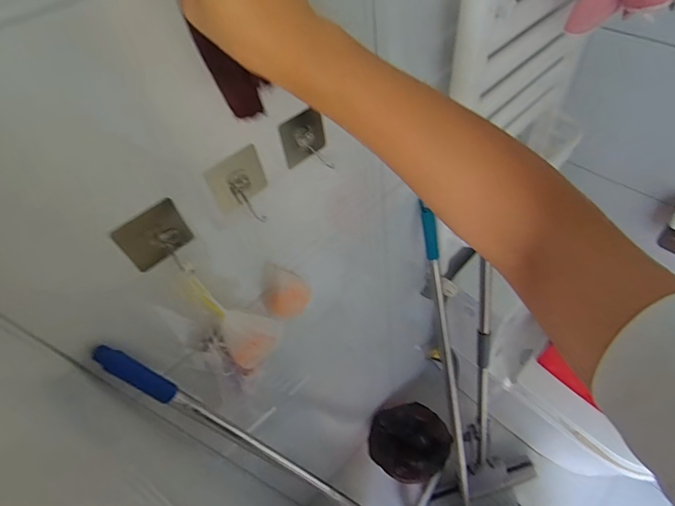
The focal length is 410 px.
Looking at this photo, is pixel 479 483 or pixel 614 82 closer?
pixel 614 82

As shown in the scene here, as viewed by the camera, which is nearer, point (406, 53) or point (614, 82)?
point (406, 53)

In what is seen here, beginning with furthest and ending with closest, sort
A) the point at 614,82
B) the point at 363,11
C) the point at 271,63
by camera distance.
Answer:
the point at 614,82
the point at 363,11
the point at 271,63

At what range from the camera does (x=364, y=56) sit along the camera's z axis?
290 millimetres

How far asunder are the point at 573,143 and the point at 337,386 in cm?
113.6

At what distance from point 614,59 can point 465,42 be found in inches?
32.79

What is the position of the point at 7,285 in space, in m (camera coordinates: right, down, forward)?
(-0.277, 0.028, 0.361)

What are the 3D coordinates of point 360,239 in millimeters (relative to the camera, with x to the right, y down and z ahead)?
(88, -49, 1508)

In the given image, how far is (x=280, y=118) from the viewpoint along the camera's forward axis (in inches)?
17.76

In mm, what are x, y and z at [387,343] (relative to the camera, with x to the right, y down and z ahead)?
(200, 359, 1592)

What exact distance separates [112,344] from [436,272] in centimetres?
62.4

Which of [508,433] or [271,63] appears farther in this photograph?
[508,433]

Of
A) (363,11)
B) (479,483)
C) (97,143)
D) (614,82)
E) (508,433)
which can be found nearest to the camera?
(97,143)

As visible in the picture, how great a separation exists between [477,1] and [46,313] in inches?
23.50

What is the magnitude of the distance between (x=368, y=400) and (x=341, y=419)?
0.415 feet

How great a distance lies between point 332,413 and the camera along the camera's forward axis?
150.9 centimetres

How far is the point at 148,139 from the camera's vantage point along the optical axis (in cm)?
40.4

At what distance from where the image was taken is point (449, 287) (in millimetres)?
1048

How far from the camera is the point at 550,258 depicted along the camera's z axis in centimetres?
27.4

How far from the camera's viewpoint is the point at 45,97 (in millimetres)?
346

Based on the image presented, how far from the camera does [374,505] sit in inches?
55.86

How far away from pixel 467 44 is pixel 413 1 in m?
0.112

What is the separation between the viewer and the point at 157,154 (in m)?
0.414
